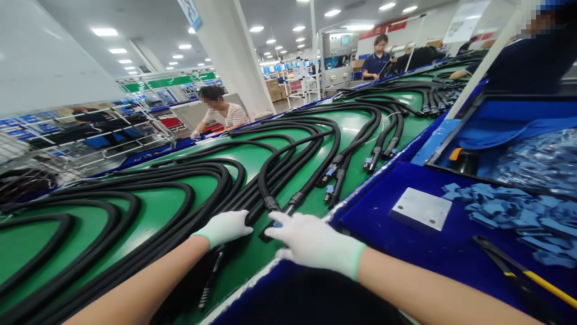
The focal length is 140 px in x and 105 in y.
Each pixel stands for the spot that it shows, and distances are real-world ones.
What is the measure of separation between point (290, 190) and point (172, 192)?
2.061ft

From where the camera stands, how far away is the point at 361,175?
0.590 m

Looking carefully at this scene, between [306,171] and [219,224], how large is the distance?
42.8 centimetres

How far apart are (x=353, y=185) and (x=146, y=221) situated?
2.834ft

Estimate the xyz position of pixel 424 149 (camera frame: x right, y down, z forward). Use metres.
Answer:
(0.642, -0.081, 0.689)

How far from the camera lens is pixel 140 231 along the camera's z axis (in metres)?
0.532

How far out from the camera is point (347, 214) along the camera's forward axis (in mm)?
391

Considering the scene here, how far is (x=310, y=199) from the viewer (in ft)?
1.688

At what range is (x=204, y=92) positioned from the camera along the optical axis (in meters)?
1.307

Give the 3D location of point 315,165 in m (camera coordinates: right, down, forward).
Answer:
(0.116, 0.020, 0.730)

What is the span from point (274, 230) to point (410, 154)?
0.741m

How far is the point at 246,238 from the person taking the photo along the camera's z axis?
412 mm

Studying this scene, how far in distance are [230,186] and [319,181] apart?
397mm

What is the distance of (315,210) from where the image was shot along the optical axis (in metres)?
0.471

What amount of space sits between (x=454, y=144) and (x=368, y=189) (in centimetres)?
51.6

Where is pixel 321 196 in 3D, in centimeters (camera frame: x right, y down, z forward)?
(10.2, 16.5, 51.0)

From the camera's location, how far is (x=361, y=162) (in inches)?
26.31

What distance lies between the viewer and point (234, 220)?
370mm
